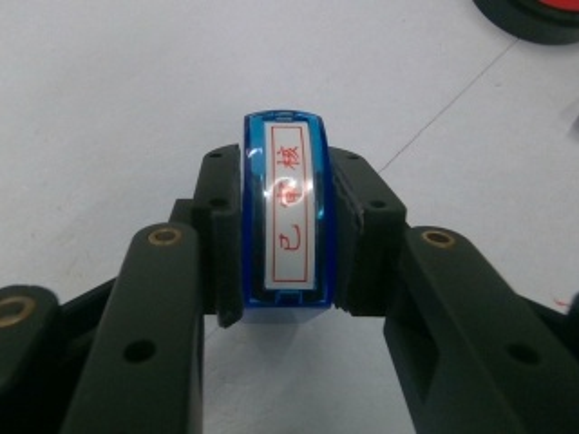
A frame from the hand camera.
The depth at pixel x=279, y=94 is 16 cm.
The segment joining pixel x=554, y=248 and pixel x=256, y=98 has a length of 13 cm.
Seen from the camera, pixel x=256, y=98 lies at a depth of 15 cm.
In the real scene, pixel x=2, y=113 and pixel x=75, y=120 are separated by 3 cm, point to point.
Measured from the camera, pixel x=75, y=120 is 14 cm away.
The estimated depth of pixel x=56, y=369 from the camera is 6 cm.
From the viewpoint of this photo, pixel x=2, y=113 is 14 cm away.
Taking depth into account, pixel x=56, y=369 and pixel x=279, y=94 are 13 cm apart.
